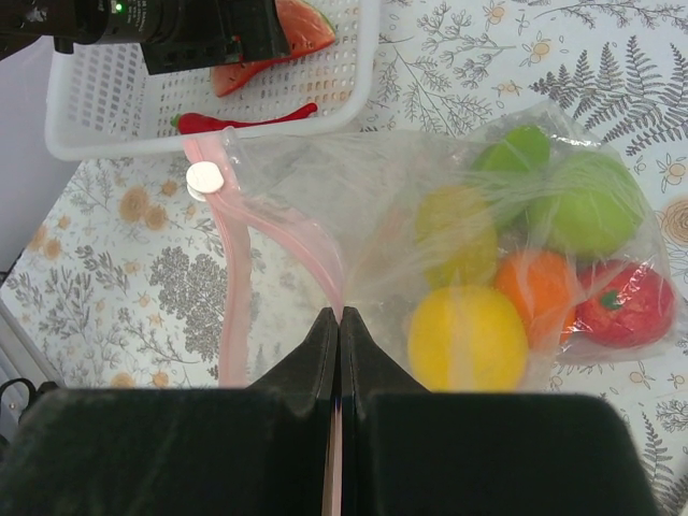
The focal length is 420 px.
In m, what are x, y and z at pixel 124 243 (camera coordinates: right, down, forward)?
(-0.268, -0.024, 0.511)

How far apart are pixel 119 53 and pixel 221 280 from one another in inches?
11.32

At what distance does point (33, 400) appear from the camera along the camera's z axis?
0.498 meters

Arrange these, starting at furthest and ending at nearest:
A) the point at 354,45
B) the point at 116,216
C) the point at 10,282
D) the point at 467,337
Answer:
the point at 10,282 → the point at 116,216 → the point at 354,45 → the point at 467,337

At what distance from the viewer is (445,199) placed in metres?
0.365

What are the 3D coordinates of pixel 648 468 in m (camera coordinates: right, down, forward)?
(0.227, 0.153, 0.312)

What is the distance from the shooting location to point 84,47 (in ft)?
1.458

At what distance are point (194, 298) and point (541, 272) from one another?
35.1cm

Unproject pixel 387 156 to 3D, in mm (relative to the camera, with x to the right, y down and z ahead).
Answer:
(42, -103, 408)

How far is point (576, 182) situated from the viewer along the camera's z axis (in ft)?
1.033

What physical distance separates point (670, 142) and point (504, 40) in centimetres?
16.8

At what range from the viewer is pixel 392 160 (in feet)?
1.329

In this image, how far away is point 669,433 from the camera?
0.310 metres

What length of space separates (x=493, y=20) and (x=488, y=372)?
1.090 ft

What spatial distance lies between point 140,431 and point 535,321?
0.976 ft

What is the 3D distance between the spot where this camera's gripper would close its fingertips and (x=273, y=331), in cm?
29.2

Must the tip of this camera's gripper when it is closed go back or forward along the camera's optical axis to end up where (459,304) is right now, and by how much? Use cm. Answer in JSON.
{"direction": "forward", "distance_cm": 12.6}

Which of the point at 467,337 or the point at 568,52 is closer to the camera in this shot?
the point at 467,337

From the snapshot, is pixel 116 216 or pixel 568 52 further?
pixel 116 216

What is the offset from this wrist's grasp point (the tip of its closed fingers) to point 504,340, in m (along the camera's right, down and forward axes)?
(0.102, 0.029, 0.115)

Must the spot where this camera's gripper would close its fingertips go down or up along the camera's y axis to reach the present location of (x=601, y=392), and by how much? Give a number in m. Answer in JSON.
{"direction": "down", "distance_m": 0.083}

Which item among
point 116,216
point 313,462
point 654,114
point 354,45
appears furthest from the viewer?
point 116,216

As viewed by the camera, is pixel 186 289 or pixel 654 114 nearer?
pixel 654 114

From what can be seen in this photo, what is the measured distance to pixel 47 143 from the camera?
0.418 metres

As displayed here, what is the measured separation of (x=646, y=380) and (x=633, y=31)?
0.950ft

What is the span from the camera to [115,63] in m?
0.473

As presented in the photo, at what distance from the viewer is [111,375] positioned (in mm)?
490
